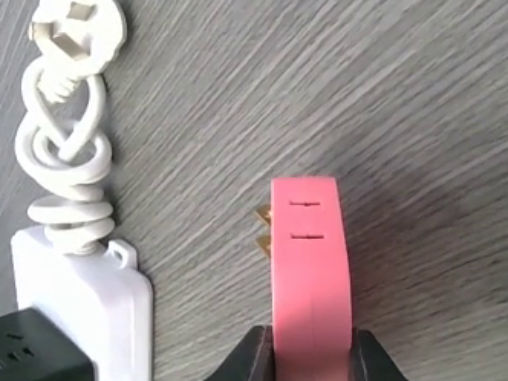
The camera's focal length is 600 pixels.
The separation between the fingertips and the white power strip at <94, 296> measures 13.2 cm.
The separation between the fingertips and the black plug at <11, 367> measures 15.3 cm.
